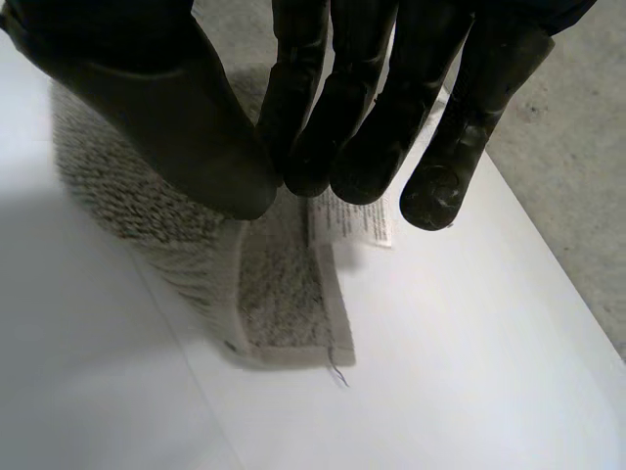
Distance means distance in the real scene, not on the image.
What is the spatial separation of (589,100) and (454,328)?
41.2cm

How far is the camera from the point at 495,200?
0.457 meters

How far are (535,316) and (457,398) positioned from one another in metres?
0.191

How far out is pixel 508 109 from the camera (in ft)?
1.738

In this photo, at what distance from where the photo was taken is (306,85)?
143 millimetres

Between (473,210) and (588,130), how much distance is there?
0.239 meters

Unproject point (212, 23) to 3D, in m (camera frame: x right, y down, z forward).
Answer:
(-0.053, -0.114, 0.210)

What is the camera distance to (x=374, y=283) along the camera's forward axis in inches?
8.29

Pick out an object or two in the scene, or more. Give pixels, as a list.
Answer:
- white label [350,219]

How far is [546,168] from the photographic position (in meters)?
0.520

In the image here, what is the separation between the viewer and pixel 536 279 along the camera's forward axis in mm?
417

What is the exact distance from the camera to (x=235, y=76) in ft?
0.670

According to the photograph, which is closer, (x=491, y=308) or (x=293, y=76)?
(x=293, y=76)

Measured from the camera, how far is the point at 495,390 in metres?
0.244

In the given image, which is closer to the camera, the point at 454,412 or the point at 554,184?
the point at 454,412

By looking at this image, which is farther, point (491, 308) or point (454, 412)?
point (491, 308)

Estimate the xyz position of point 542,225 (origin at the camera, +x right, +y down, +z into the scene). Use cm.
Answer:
(32.8, -0.9, 53.8)

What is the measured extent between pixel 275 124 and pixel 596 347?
512 millimetres
